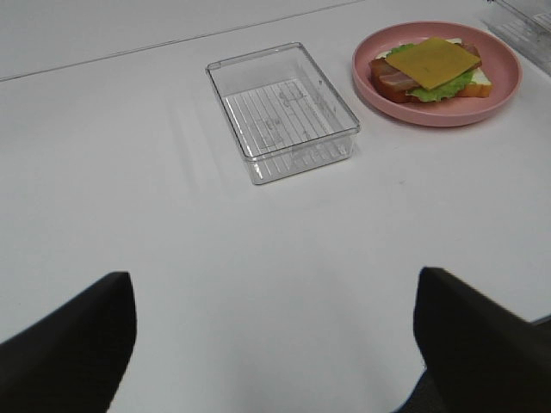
<question>Please compare point (x=539, y=55) and the plate near (x=431, y=116) and say which is nearer to the camera.</question>
<answer>the plate near (x=431, y=116)</answer>
<question>which is deeper point (x=494, y=388) or point (x=123, y=364)</question>
<answer>point (x=123, y=364)</answer>
<question>closest to cam between point (x=369, y=50) and point (x=249, y=295)?</question>
<answer>point (x=249, y=295)</answer>
<question>Let me know whether point (x=50, y=212) is farther from the camera than 30 centimeters.</question>
<answer>yes</answer>
<question>Point (x=386, y=257) to the plate near (x=431, y=116), how far?</question>
<answer>19.3 centimeters</answer>
